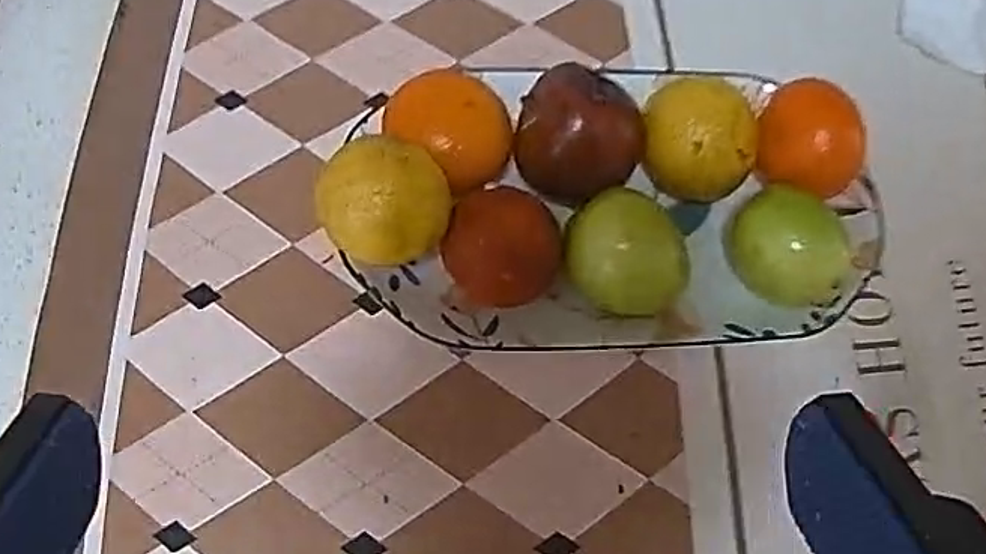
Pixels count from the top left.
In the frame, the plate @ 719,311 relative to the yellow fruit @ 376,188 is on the right.
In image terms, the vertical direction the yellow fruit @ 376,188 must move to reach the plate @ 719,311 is down.
